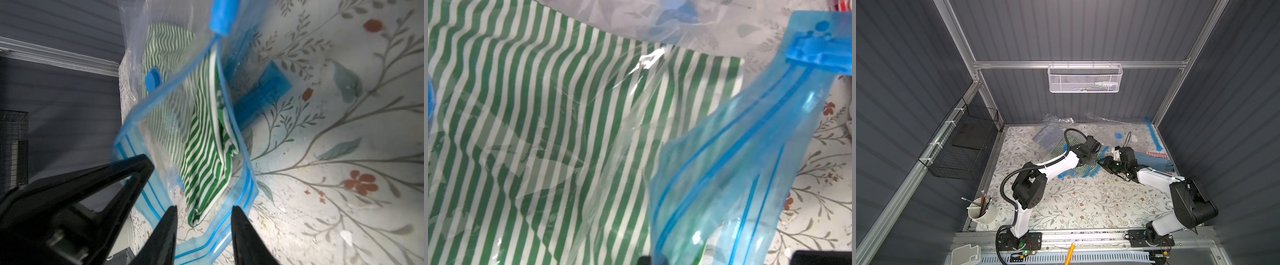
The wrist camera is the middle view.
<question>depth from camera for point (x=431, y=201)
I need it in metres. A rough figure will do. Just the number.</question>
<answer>0.18</answer>
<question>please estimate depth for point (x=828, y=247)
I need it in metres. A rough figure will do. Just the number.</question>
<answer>0.20</answer>
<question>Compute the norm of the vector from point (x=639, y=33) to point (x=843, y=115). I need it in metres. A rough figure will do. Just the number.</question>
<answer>0.20</answer>
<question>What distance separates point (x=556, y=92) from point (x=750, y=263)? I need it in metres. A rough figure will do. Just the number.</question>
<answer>0.20</answer>
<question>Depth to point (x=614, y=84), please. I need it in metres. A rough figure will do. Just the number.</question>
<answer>0.20</answer>
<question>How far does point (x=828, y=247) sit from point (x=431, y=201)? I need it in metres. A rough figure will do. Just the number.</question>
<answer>0.31</answer>
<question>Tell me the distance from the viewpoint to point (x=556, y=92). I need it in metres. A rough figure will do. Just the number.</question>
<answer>0.19</answer>
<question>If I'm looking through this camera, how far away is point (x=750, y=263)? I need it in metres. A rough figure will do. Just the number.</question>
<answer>0.20</answer>
